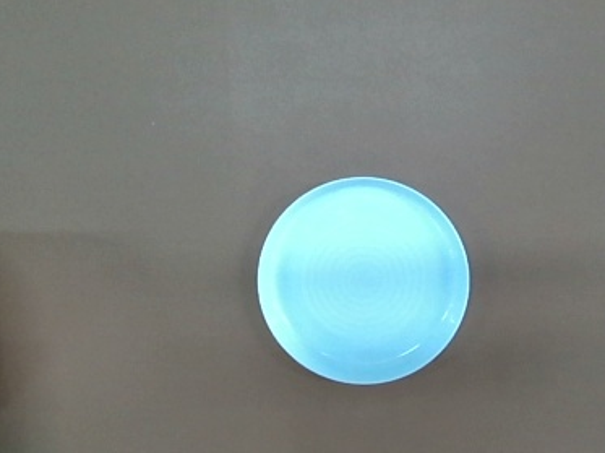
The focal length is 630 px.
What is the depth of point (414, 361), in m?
0.568
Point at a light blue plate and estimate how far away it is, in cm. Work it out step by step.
Location: (365, 284)
Edge pixels: (289, 206), (437, 354)
Span in pixels = sqrt((437 - 289)^2 + (354 - 206)^2) = 209 px
Physical span: about 18.5 cm
Depth = focal length * physical span / span in pixels = 630 * 18.5 / 209 = 55.8 cm
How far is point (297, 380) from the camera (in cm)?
58.6
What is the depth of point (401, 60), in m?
0.526
